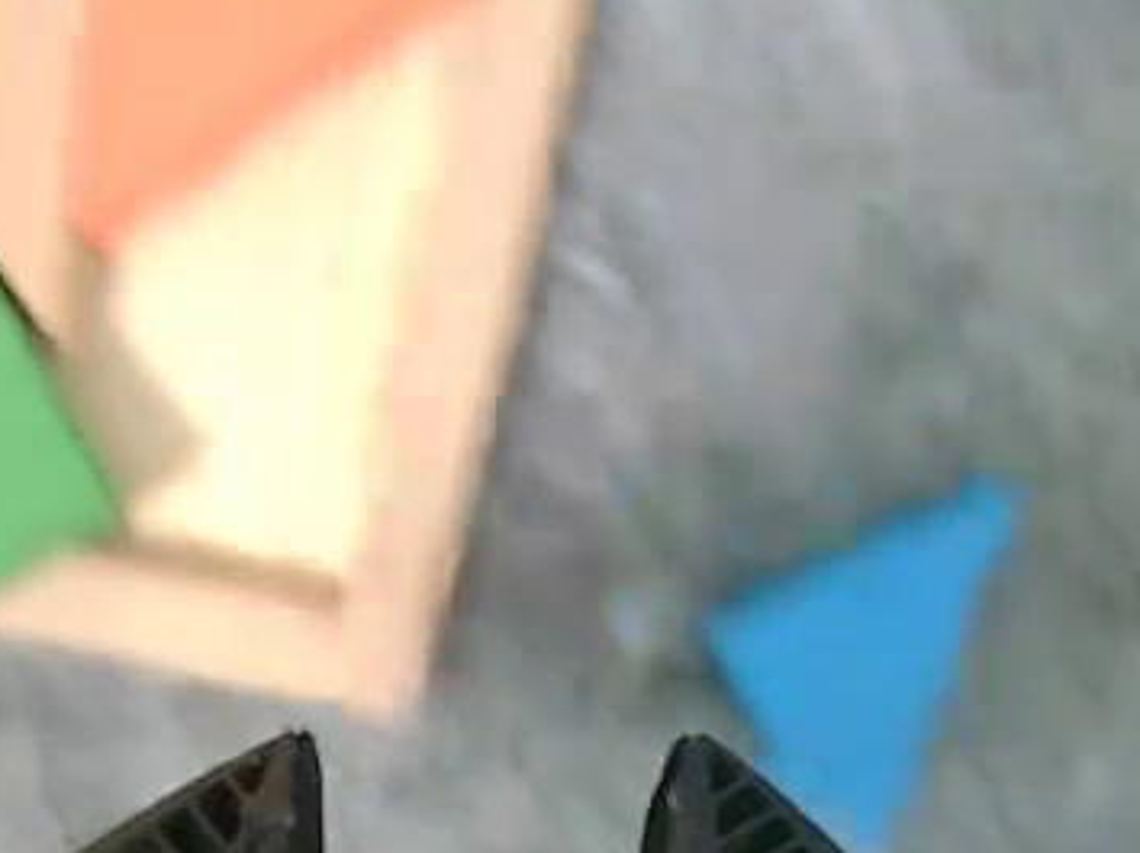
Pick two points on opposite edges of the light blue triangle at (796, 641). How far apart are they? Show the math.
Actual size: about 2.7 cm
Opposite edges: (703, 612), (952, 689)
Size in the image = sqrt((952 - 703)^2 + (689 - 612)^2) = 261 px
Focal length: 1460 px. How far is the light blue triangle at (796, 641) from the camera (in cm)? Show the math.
Distance = focal length * actual size / size in the image = 1460 * 2.7 / 261 = 15.1 cm
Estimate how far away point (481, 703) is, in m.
0.165
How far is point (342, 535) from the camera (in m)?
0.158
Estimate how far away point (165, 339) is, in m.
0.153
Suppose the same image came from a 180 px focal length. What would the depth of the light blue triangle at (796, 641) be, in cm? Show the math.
Distance = focal length * actual size / size in the image = 180 * 2.7 / 261 = 1.9 cm
